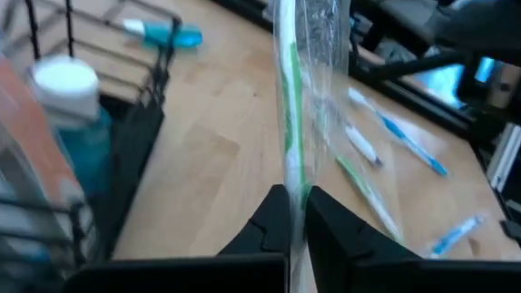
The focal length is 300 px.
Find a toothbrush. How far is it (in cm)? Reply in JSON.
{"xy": [356, 97], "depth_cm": 44.1}
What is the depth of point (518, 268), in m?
0.035
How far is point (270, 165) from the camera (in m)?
0.279
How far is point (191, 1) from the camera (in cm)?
45.1
